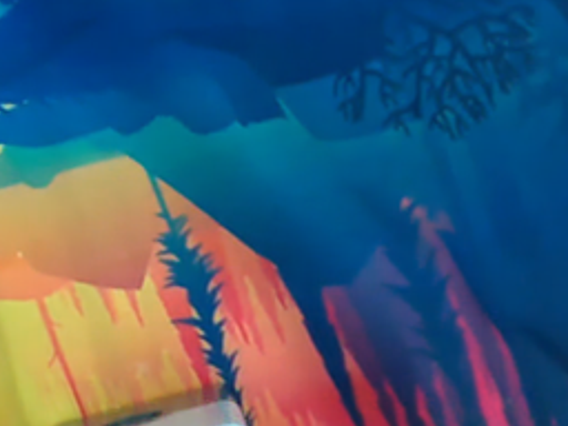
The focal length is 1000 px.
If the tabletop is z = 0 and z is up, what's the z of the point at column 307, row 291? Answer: 0 millimeters
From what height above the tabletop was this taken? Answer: 386 millimeters
